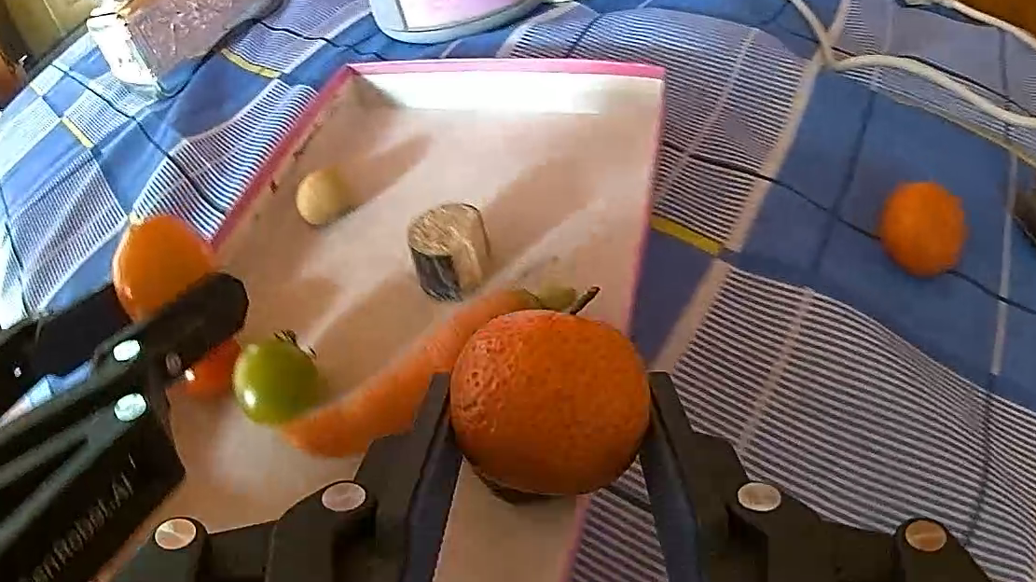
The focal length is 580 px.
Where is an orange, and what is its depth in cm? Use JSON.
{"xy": [548, 389], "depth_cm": 9.4}
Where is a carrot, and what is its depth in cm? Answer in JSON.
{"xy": [382, 406], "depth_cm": 18.2}
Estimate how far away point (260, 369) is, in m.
0.18
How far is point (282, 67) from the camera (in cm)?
40.2
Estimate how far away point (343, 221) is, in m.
0.27
